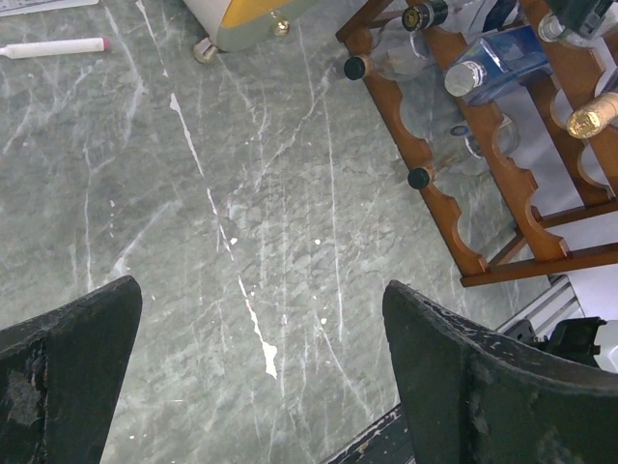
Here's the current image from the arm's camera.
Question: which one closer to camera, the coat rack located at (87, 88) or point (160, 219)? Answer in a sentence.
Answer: I can't find the coat rack in this picture.

Question: Range to point (297, 236)? Answer in a sentence.
Answer: Point (297, 236) sits about 500 millimetres away.

Question: how about point (1, 51), is it farther than 100 millimetres from the camera
Answer: Yes

Question: How much distance separates the camera from the rack located at (448, 207)? Tell me briefly.
Answer: Estimated at 628 millimetres.

